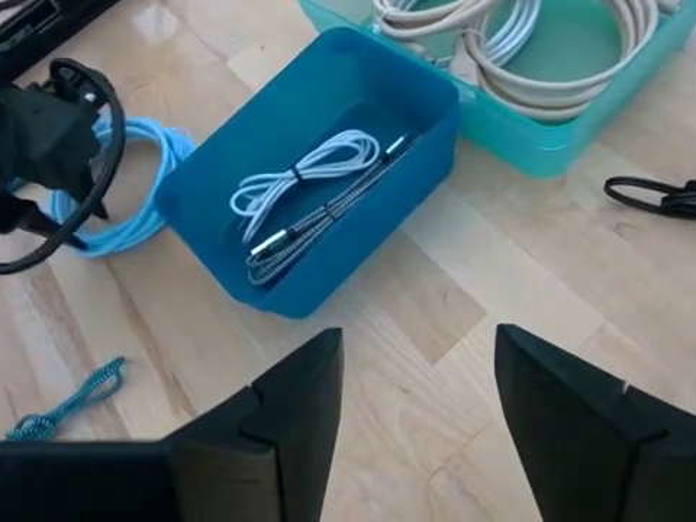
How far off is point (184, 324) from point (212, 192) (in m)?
0.100

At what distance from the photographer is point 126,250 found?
1.320ft

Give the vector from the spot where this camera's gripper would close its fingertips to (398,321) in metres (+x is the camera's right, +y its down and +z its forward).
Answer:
(0.017, 0.020, 0.200)

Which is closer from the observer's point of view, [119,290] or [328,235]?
[328,235]

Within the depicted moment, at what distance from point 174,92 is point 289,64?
0.609ft

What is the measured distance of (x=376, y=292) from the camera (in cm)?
32.1

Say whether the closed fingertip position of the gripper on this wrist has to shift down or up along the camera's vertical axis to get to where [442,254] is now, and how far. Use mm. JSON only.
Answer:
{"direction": "up", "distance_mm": 23}

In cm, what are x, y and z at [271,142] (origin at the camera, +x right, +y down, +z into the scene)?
(-5.8, -9.0, 36.3)

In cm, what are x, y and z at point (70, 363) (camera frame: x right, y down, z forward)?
(-21.5, 7.9, 37.2)

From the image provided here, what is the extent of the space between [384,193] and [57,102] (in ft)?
0.694

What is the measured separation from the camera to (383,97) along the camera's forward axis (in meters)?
0.370

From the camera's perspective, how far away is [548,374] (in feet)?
0.253

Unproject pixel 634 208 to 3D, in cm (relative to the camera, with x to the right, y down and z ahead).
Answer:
(18.2, -3.4, 29.0)

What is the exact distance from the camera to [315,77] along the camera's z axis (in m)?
0.353

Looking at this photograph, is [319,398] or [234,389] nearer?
[319,398]

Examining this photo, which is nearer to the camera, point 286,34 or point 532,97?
point 532,97

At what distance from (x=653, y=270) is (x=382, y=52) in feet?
0.738

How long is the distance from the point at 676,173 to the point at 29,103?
1.345 feet

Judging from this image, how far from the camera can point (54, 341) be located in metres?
0.385

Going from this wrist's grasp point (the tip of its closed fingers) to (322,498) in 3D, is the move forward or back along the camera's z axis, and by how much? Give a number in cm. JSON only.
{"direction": "back", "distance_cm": 2.4}

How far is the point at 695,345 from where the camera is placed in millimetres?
251

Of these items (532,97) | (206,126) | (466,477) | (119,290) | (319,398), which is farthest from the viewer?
(206,126)

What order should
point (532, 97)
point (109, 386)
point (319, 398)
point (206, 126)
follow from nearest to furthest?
point (319, 398) < point (532, 97) < point (109, 386) < point (206, 126)

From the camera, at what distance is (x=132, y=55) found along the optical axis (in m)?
0.513

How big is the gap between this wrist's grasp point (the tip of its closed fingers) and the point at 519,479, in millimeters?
192

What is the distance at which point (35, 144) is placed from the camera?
0.931 feet

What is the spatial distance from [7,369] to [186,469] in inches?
17.45
